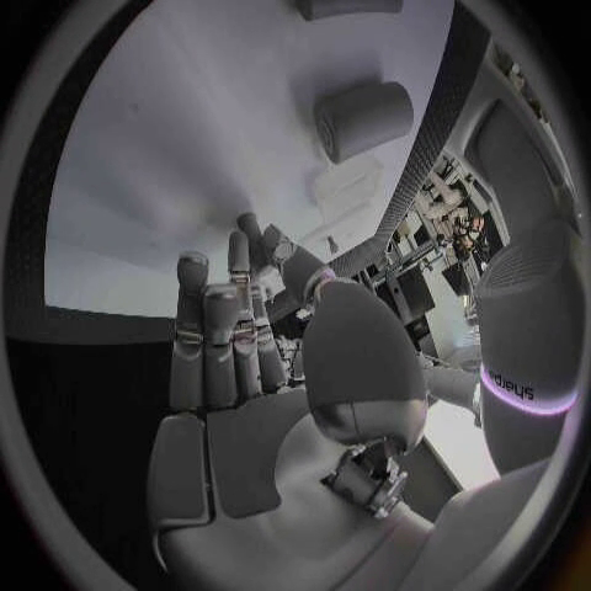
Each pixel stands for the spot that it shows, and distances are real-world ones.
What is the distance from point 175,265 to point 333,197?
0.556ft

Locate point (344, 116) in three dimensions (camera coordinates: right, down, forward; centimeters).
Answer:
(2.8, -7.6, 6.6)

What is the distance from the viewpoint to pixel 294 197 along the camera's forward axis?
0.490ft

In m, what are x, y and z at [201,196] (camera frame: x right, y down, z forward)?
(-0.066, -0.058, 0.102)

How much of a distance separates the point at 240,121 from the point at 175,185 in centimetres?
5.3

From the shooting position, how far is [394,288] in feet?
3.604

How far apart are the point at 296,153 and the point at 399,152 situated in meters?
0.129

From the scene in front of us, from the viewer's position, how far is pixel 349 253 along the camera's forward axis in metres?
0.375

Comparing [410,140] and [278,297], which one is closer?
[410,140]

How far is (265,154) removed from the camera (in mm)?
99

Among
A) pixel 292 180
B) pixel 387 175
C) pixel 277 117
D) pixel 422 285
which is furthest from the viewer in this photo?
pixel 422 285

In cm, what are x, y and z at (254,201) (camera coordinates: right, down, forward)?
(-3.2, -6.5, 13.2)

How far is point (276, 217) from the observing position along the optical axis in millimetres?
163

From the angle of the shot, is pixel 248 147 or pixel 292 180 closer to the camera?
pixel 248 147

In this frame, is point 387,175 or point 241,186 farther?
point 387,175

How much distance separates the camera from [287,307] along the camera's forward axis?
574 mm

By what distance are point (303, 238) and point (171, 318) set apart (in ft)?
0.774

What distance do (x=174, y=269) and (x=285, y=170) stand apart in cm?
13.5

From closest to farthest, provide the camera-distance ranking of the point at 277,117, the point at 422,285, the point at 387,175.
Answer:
the point at 277,117, the point at 387,175, the point at 422,285

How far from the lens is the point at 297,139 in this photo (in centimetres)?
9.8

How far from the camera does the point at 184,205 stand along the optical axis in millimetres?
99

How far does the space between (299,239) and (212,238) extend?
0.381ft

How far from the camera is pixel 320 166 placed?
127mm
